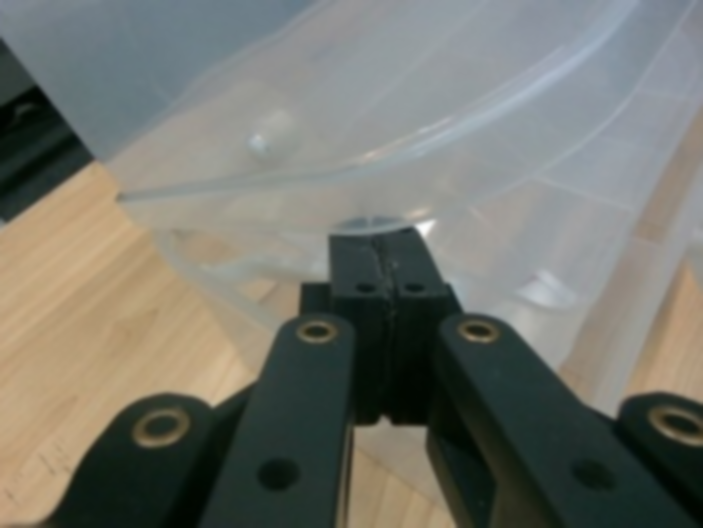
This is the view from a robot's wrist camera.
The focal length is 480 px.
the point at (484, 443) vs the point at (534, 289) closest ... the point at (484, 443)
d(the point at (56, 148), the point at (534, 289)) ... 182.0 centimeters
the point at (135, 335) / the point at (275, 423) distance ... 26.7 centimeters
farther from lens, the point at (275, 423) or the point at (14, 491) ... the point at (14, 491)
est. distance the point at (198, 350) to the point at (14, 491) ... 11.4 centimeters
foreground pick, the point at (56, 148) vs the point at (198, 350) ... the point at (198, 350)
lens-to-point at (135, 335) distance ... 29.2 centimeters
